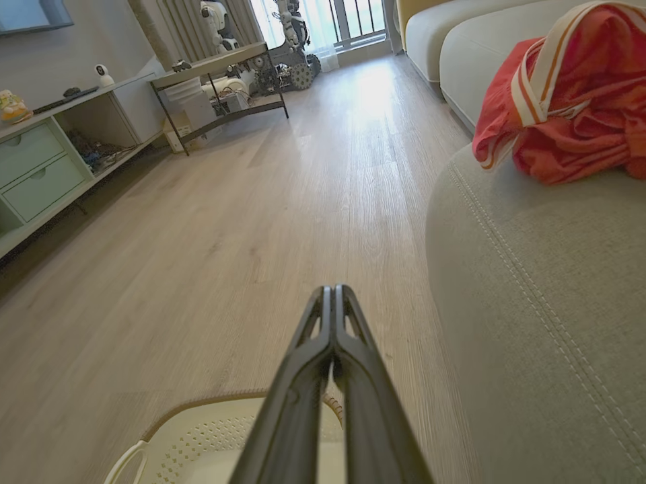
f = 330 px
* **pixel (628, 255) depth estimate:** 23 cm
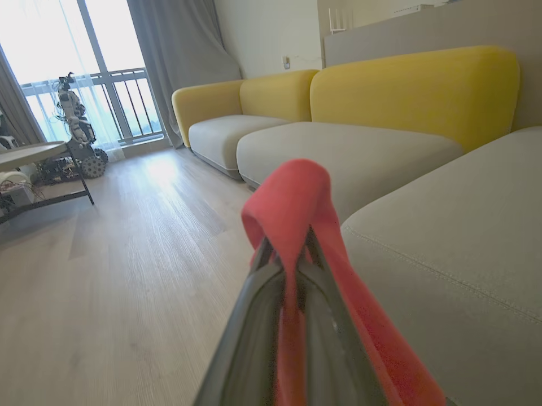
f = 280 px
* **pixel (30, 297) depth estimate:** 118 cm
